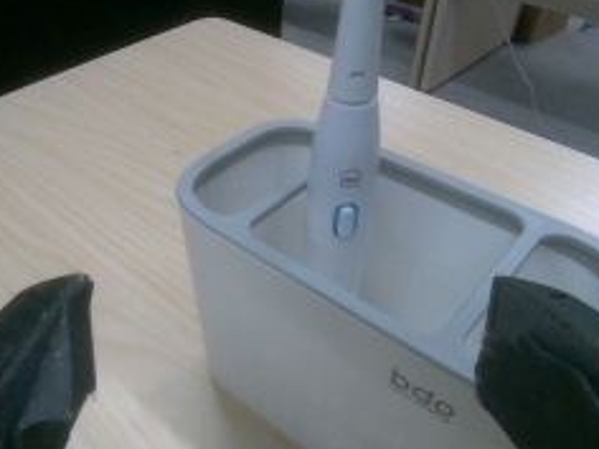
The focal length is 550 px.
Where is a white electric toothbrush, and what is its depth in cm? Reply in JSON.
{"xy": [341, 173], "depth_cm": 18.2}
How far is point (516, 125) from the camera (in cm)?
162.2
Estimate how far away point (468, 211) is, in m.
0.203
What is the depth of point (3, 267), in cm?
33.9
